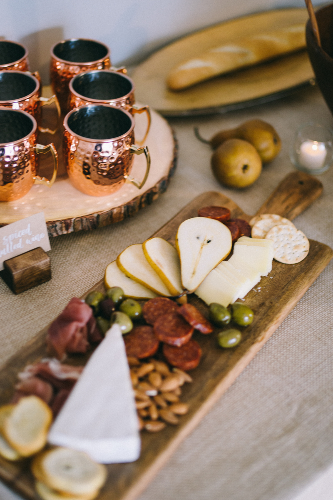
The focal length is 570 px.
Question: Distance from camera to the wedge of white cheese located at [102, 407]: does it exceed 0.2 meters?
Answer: yes

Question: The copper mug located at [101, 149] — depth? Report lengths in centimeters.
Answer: 65.9 centimeters

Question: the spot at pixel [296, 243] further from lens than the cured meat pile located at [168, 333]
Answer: yes

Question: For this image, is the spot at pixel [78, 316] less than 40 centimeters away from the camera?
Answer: no

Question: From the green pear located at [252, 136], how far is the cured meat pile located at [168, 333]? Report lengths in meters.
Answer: 0.354 meters

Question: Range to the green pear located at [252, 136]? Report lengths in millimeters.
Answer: 810 millimeters

